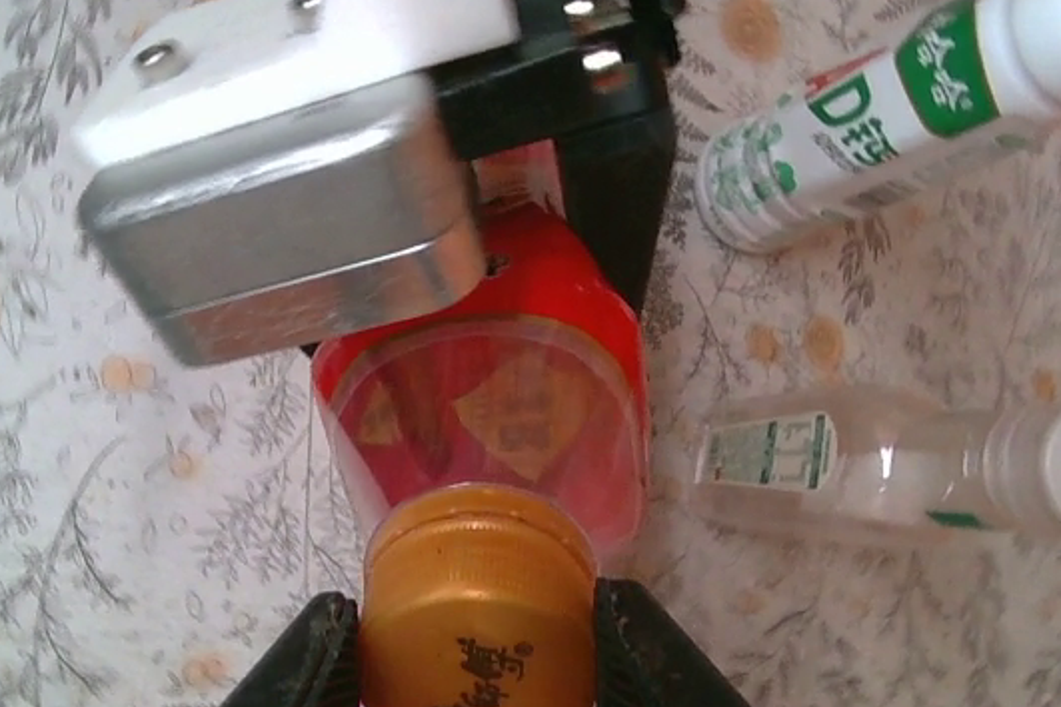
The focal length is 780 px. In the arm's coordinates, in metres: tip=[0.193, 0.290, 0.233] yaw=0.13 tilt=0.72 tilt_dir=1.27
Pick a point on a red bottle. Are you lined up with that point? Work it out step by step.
Red bottle: pixel (504, 408)
Spot straight below the gripper: (472, 625)
Gap right in the picture ≈ 0.011 m
Gap up in the picture ≈ 0.029 m
Picture right, in the arm's axes = (cos(yaw), sin(yaw)) = (cos(0.13), sin(0.13)) = (0.992, 0.130)
Picture up, in the arm's axes = (-sin(yaw), cos(yaw)) = (-0.130, 0.992)
Move = gap right · picture right + gap up · picture up = 0.011 · (0.992, 0.130) + 0.029 · (-0.130, 0.992) = (0.007, 0.030) m
Target = tip + move = (0.193, 0.290) + (0.007, 0.030) = (0.200, 0.320) m
Distance to move = √(0.007² + 0.030²) = 0.031 m
Lined up (within 0.02 m)? 0.031 ≥ 0.02, so no
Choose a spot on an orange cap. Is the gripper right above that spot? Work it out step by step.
Orange cap: pixel (474, 654)
Spot straight below the gripper: (472, 625)
Gap right in the picture ≈ -0.001 m
Gap up in the picture ≈ -0.002 m
Picture right, in the arm's axes = (cos(yaw), sin(yaw)) = (cos(0.13), sin(0.13)) = (0.992, 0.130)
Picture up, in the arm's axes = (-sin(yaw), cos(yaw)) = (-0.130, 0.992)
Move = gap right · picture right + gap up · picture up = -0.001 · (0.992, 0.130) + (-0.002) · (-0.130, 0.992) = (-0.001, -0.002) m
Target = tip + move = (0.193, 0.290) + (-0.001, -0.002) = (0.192, 0.288) m
Distance to move = √((-0.001)² + (-0.002)²) = 0.002 m
Lined up (within 0.02 m)? 0.002 < 0.02, so yes
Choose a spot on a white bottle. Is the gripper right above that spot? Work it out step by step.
White bottle: pixel (874, 108)
Spot straight below the gripper: (472, 625)
Gap right in the picture ≈ 0.203 m
Gap up in the picture ≈ 0.155 m
Picture right, in the arm's axes = (cos(yaw), sin(yaw)) = (cos(0.13), sin(0.13)) = (0.992, 0.130)
Picture up, in the arm's axes = (-sin(yaw), cos(yaw)) = (-0.130, 0.992)
Move = gap right · picture right + gap up · picture up = 0.203 · (0.992, 0.130) + 0.155 · (-0.130, 0.992) = (0.181, 0.180) m
Target = tip + move = (0.193, 0.290) + (0.181, 0.180) = (0.374, 0.470) m
Distance to move = √(0.181² + 0.180²) = 0.255 m
Lined up (within 0.02 m)? 0.255 ≥ 0.02, so no
